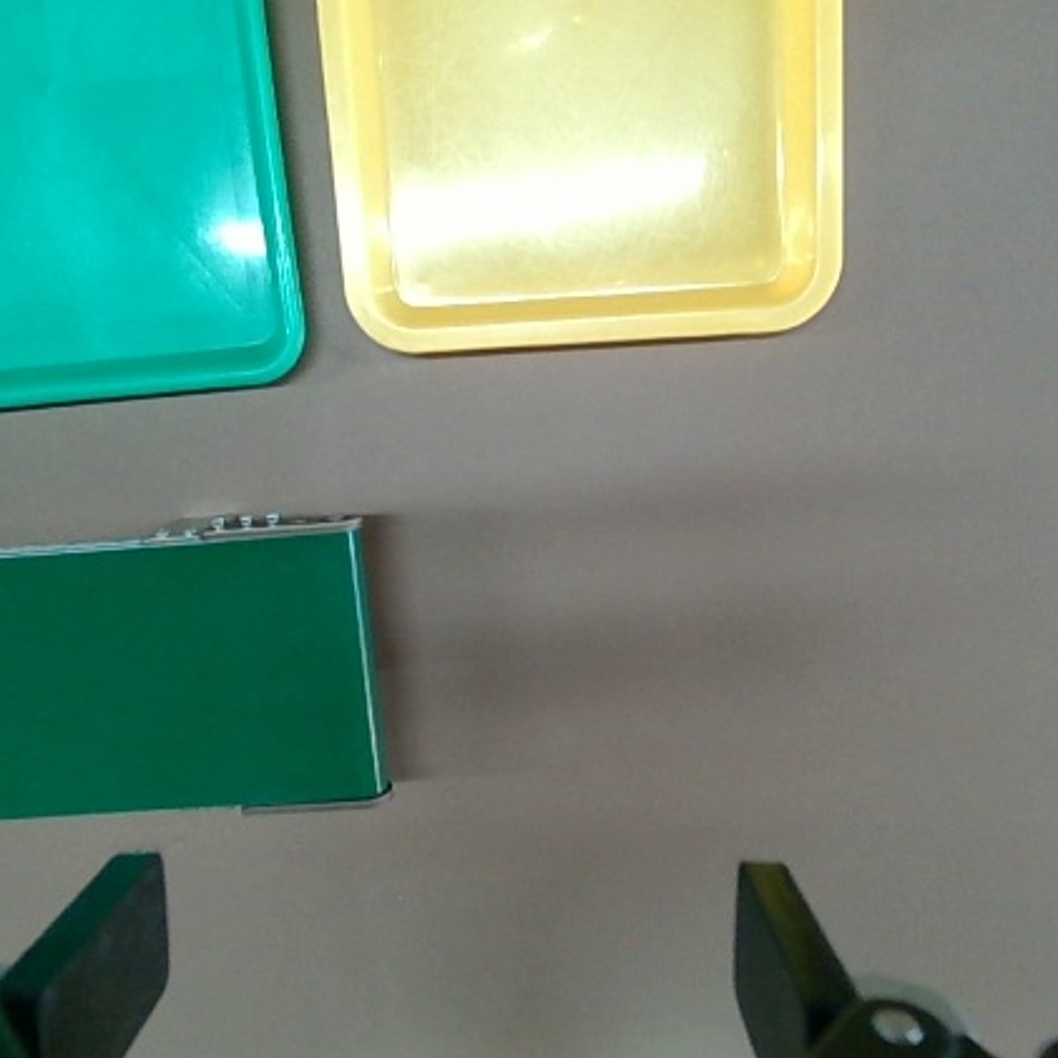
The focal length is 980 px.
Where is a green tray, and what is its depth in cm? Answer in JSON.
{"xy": [41, 114], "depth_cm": 53.2}
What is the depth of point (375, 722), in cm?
53.6
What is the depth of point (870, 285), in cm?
54.0
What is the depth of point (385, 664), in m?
0.589
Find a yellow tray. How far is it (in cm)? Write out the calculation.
Location: (586, 114)
Edge pixels: (332, 138), (840, 138)
Apparent span = 840 − 332 = 508 px
Real span ≈ 26.6 cm
Distance = focal length × real span / apparent span = 980 × 26.6 / 508 = 51.3 cm
